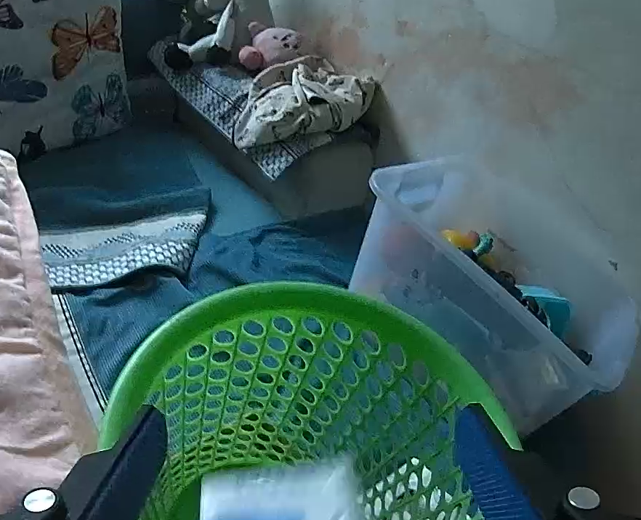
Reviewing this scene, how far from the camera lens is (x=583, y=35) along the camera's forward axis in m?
0.606

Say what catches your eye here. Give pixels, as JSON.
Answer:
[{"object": "green mesh basket", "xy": [280, 297]}]

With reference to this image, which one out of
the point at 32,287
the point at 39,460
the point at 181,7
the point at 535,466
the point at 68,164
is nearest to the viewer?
the point at 535,466

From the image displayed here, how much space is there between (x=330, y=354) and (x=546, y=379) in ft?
1.106

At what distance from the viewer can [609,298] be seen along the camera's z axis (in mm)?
677

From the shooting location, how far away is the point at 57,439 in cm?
18.7

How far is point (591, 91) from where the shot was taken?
62.9cm

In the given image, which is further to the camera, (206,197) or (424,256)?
(206,197)

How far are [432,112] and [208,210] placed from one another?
1.643 ft

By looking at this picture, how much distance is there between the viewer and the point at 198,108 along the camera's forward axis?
104.1cm

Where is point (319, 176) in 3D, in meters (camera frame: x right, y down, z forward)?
(-0.002, -0.173, 0.911)

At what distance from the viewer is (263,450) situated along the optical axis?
1.398 feet

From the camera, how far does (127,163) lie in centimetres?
95.2

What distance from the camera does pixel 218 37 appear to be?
3.270ft

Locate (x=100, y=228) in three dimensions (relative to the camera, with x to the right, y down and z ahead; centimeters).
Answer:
(-40.9, -6.4, 76.4)

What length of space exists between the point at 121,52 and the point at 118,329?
77.8 centimetres

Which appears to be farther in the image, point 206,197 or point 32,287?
point 206,197

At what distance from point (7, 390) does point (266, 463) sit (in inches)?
11.89
